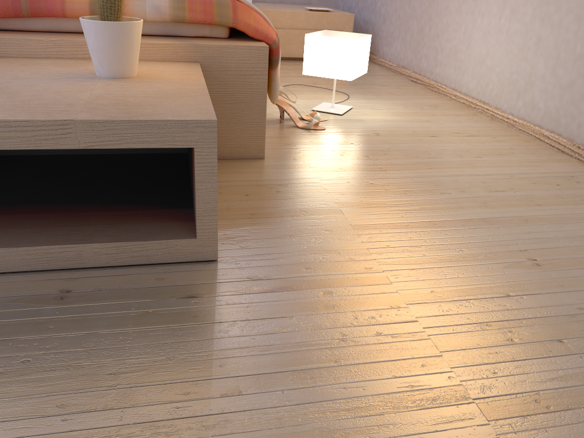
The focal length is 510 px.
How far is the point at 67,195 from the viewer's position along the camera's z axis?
1.19 metres

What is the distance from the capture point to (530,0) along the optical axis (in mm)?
2120

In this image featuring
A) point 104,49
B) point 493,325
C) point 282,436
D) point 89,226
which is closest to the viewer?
point 282,436

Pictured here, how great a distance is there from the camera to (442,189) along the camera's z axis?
153 centimetres

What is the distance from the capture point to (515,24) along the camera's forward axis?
2214mm

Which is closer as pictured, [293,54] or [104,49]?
[104,49]

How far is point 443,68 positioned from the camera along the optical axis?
9.26 ft

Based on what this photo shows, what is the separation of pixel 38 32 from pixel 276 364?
1.28 metres

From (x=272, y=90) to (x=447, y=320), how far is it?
1.02 meters

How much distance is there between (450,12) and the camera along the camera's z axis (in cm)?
272

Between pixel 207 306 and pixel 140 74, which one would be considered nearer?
pixel 207 306

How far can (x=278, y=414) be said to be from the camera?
2.33 ft

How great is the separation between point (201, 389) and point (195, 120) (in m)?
0.48

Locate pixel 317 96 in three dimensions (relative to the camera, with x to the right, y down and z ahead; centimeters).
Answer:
(13, -63, 259)

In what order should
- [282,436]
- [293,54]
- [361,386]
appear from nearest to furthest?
[282,436]
[361,386]
[293,54]

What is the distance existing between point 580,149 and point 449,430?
153 centimetres

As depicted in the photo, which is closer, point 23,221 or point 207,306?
point 207,306

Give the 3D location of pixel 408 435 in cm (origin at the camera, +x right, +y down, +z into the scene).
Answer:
(16, 30, 69)

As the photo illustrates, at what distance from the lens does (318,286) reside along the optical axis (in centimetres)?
101

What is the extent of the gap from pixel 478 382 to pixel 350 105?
184cm

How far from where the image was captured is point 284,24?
3509 millimetres

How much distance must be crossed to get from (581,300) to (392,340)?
439 mm

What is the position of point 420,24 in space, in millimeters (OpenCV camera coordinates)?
(776, -1177, 3066)
